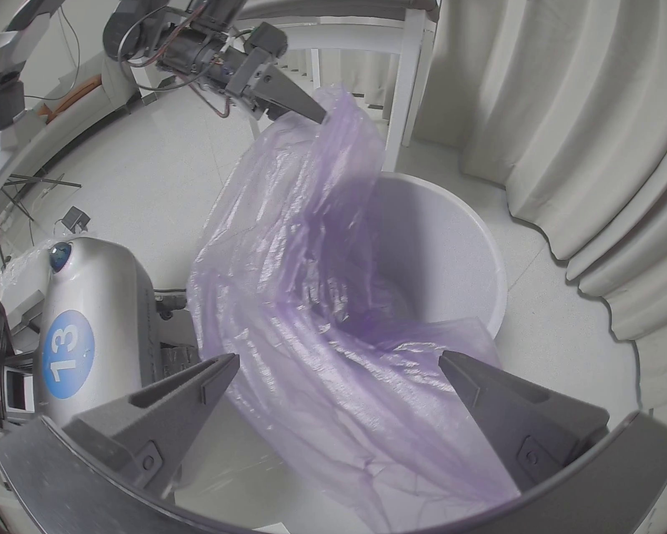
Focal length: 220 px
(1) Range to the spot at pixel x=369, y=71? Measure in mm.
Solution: 682 millimeters
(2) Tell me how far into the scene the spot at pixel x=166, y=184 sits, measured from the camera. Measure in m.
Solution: 0.630 meters
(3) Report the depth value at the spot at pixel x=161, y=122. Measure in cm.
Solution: 97.7 centimeters
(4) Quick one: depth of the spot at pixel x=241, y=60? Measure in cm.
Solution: 13.9 centimeters
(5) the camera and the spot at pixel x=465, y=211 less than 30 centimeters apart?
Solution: yes
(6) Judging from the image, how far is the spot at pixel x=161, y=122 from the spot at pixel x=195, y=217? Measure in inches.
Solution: 45.1 inches
